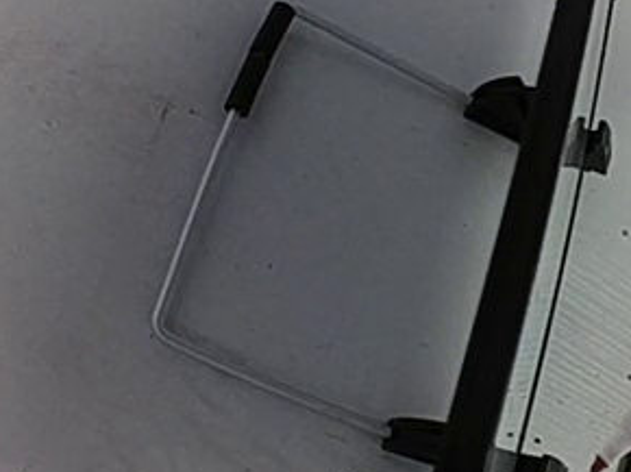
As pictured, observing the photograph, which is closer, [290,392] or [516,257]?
[516,257]

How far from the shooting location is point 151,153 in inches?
11.22

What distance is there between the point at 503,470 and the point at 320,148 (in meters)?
0.152

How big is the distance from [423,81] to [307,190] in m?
0.081

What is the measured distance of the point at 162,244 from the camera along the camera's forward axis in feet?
0.907

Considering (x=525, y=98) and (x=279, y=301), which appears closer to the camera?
(x=279, y=301)

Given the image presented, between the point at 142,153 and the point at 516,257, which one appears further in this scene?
the point at 142,153

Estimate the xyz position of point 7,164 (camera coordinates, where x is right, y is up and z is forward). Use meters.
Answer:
(-0.118, 0.025, 0.266)

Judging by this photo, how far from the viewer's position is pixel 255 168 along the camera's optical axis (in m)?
0.297

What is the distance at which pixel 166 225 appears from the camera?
27.9cm

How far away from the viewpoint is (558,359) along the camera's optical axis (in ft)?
1.031

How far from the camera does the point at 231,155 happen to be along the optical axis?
0.968 feet

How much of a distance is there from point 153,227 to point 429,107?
0.138 metres

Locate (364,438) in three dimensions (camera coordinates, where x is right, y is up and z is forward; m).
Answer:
(0.017, -0.078, 0.279)

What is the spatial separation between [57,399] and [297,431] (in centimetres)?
8.8

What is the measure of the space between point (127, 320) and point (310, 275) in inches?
2.89

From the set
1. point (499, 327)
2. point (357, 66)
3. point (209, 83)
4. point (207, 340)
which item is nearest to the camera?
point (499, 327)

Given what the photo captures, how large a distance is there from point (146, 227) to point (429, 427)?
5.19 inches

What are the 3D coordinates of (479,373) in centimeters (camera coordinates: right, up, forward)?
(1.8, -1.6, 8.2)

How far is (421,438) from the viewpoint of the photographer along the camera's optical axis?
0.275 meters

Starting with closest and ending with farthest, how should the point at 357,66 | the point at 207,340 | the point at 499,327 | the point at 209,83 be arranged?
the point at 499,327 → the point at 207,340 → the point at 209,83 → the point at 357,66

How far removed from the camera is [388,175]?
1.035ft

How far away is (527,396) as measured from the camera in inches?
12.01
